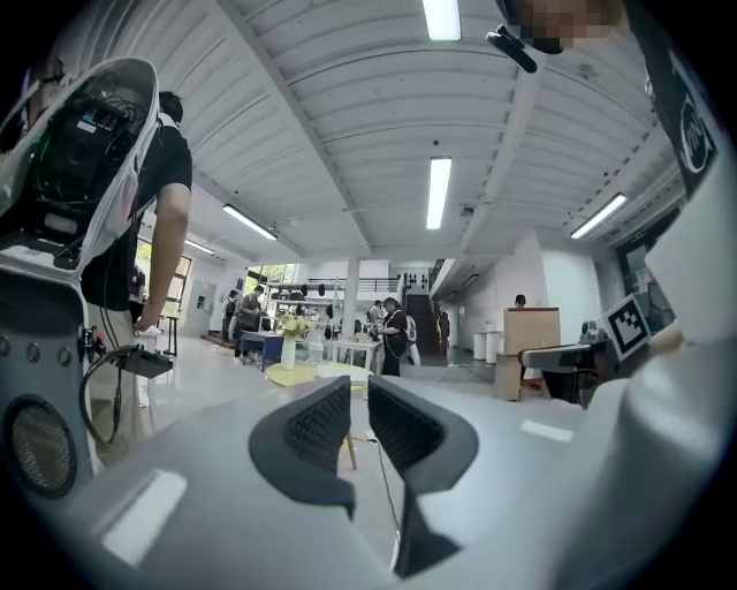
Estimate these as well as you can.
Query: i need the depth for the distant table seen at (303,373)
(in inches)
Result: I'd estimate 32.0 inches.
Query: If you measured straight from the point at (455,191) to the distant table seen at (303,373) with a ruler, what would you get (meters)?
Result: I'd say 2.813 meters.
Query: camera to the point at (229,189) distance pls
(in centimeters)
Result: Looks like 221.3 centimeters.
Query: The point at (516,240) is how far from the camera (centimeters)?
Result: Roughly 296.8 centimeters from the viewpoint.
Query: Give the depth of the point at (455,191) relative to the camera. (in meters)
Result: Around 2.133 meters.
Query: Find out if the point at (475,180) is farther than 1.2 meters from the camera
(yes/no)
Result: yes
